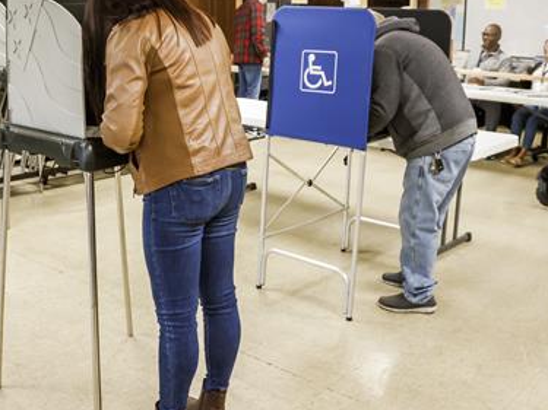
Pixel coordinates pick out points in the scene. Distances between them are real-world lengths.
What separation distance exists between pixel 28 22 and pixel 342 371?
1.59m

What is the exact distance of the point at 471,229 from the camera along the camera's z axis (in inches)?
183

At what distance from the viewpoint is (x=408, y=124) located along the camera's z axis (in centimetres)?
311

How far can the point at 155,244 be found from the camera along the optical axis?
201 centimetres

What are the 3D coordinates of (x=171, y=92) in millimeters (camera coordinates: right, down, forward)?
(-252, -278, 1925)

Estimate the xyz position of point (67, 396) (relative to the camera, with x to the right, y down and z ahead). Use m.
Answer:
(-0.69, 0.64, 2.63)

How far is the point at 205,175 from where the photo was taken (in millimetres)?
1974

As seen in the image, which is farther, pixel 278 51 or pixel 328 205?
pixel 328 205

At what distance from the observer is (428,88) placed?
9.96 feet

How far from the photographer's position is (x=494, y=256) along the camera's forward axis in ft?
13.6

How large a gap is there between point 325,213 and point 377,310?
62.0 inches

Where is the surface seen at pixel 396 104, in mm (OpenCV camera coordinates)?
(488, -401, 3049)

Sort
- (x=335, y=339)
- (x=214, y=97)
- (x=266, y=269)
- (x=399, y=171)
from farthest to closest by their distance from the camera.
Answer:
(x=399, y=171), (x=266, y=269), (x=335, y=339), (x=214, y=97)

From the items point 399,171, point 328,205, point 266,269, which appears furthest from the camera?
point 399,171

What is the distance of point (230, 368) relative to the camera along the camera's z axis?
2.30 metres

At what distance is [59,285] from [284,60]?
4.81 ft

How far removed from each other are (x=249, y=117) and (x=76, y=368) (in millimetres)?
1856

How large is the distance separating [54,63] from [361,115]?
51.1 inches

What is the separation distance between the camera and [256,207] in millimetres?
5036

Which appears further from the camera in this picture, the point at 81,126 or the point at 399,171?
the point at 399,171

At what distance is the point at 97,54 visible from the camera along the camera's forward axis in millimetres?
1958

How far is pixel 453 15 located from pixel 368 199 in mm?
3493

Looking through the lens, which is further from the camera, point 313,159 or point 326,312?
point 313,159
